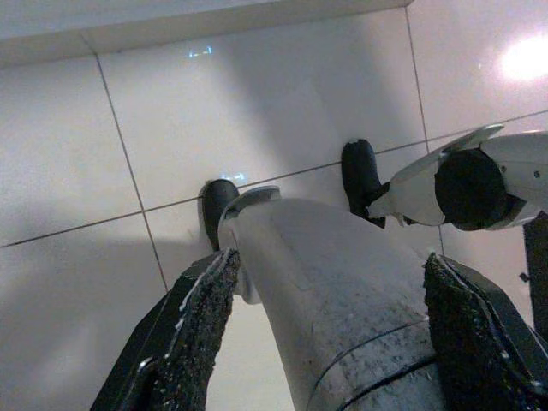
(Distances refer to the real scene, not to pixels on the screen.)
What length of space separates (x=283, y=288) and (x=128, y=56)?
538 mm

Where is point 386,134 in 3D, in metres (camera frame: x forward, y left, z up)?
(0.681, -0.213, 0.140)

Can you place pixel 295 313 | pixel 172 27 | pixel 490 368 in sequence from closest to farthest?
1. pixel 490 368
2. pixel 295 313
3. pixel 172 27

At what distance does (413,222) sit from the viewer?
0.486 meters

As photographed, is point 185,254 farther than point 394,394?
Yes

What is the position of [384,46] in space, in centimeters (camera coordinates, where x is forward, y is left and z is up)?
(66.4, -20.5, 30.6)

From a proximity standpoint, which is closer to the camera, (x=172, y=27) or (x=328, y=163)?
(x=172, y=27)

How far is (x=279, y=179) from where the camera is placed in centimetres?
62.7

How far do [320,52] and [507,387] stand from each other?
2.105 ft

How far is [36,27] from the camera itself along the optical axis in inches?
18.40

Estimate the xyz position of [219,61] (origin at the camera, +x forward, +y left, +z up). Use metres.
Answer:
(0.579, 0.097, 0.242)

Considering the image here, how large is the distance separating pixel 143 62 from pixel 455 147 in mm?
469

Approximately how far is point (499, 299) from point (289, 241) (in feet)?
0.296

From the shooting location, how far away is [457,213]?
0.355 m

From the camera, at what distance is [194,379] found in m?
0.081

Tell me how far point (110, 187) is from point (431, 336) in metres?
0.561

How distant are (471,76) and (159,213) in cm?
67.9

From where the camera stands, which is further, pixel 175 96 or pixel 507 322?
pixel 175 96

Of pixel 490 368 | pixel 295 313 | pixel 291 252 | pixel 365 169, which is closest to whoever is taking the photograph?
pixel 490 368

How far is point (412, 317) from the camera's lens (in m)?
0.104

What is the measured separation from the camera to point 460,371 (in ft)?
0.271

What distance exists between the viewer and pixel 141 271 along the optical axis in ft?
1.911

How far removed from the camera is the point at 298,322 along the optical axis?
119 mm
